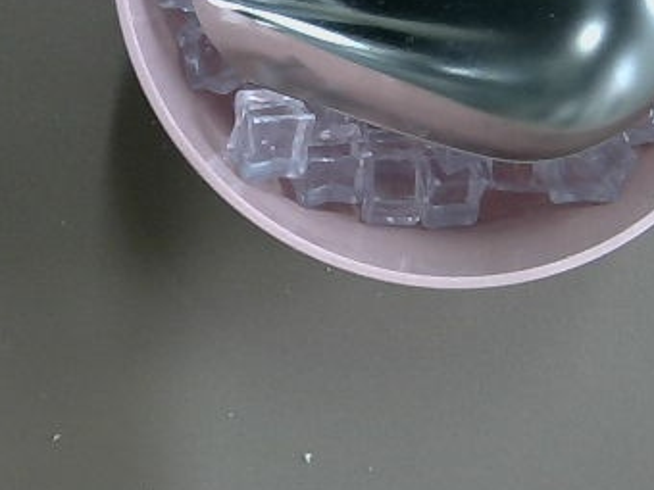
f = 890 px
1. Depth reading at the pink ice bowl at (447,250) in millimetres? Digits only.
291
2. Distance of the spot at (418,198) from the lens in millimetres? Digits only.
308
